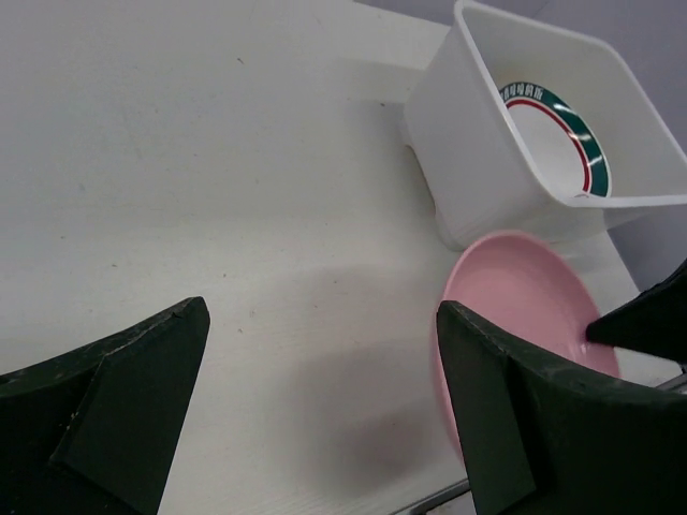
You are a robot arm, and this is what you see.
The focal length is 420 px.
line length the spot at pixel (201, 437) to the spot at pixel (279, 160) (mm): 298
closer one (the spot at pixel (269, 109), the spot at pixel (201, 437)): spot at pixel (201, 437)
Euclidean distance the spot at pixel (269, 109) to the spot at pixel (86, 201) (mm): 234
more remote of the spot at pixel (422, 197) and the spot at pixel (86, 201): spot at pixel (422, 197)
the spot at pixel (279, 160) camera distance (mm): 480
the spot at pixel (557, 21) camera depth (mm): 822
